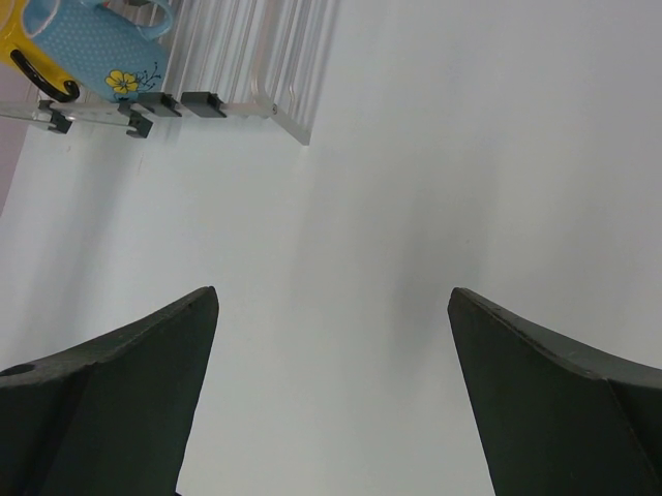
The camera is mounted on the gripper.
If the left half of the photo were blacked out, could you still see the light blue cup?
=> no
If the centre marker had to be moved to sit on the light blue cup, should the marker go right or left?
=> left
